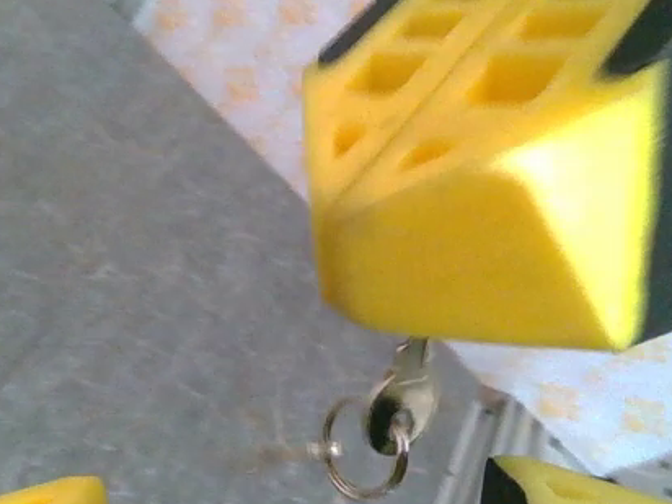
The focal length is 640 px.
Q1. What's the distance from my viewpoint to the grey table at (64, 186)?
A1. 0.53 m

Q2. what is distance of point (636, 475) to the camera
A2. 0.46 m

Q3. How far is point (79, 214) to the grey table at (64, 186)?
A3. 0.03 m

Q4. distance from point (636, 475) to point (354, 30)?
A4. 0.46 m

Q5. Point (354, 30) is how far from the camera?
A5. 0.10 m

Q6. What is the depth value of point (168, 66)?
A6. 0.82 m

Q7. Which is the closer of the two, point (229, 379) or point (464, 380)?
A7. point (229, 379)

